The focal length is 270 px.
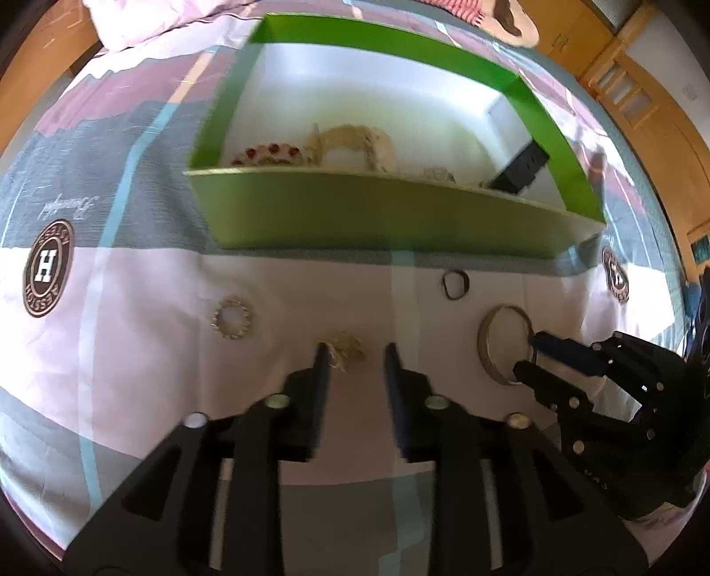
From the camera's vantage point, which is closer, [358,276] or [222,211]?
[222,211]

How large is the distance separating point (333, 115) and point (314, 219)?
0.133 metres

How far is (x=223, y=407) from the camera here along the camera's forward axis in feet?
0.400

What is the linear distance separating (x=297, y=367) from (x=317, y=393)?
0.057 m

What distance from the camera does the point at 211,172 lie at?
8.5 cm

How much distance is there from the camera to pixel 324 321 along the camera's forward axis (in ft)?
0.489

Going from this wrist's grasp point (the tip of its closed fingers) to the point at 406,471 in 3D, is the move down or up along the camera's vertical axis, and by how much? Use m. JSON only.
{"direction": "down", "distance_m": 0.077}

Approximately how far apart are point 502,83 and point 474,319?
27.1cm

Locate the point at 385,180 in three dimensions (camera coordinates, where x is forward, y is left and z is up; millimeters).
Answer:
(101, -12, 40)

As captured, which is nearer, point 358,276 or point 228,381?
point 228,381

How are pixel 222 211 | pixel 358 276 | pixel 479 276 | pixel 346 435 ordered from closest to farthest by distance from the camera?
pixel 222 211, pixel 346 435, pixel 358 276, pixel 479 276

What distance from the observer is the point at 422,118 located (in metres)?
0.226

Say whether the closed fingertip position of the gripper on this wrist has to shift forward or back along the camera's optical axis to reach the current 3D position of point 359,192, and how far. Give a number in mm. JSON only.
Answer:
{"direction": "back", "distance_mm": 22}

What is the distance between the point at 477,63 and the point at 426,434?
12.64 inches

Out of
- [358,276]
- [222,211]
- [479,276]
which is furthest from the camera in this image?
[479,276]

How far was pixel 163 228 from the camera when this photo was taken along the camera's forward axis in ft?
0.464

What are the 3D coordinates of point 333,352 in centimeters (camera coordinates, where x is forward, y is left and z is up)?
(14.5, 1.2, -3.9)

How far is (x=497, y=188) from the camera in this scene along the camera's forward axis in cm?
18.1

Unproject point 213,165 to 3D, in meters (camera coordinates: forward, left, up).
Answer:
(0.112, 0.069, 0.056)

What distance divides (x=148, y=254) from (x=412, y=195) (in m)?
0.156

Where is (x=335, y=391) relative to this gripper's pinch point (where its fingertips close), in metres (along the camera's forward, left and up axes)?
(0.008, 0.010, -0.024)

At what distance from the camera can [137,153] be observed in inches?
5.94

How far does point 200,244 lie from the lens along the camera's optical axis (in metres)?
0.145

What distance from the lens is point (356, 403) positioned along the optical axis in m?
0.139

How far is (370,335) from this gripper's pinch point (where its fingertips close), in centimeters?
2.4

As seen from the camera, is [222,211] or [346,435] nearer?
[222,211]

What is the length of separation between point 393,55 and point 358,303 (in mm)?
239
